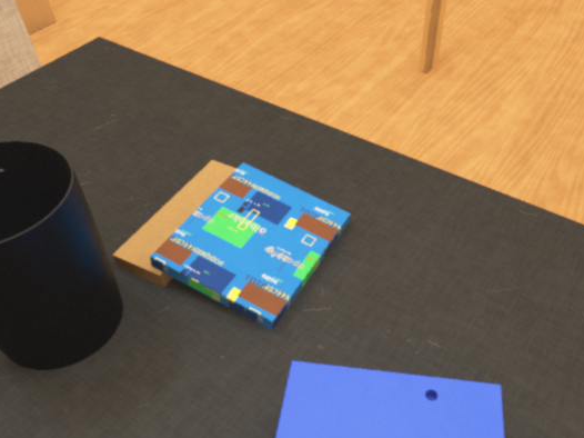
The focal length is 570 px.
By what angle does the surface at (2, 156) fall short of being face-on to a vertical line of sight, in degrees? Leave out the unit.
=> 90
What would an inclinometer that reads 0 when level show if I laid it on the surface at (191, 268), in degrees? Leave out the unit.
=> 8
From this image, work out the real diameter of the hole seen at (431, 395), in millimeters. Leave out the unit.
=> 7
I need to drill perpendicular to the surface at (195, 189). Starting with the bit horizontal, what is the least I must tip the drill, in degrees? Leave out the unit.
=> 90
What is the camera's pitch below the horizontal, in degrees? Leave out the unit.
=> 44
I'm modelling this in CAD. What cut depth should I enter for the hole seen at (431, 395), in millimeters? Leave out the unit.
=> 7
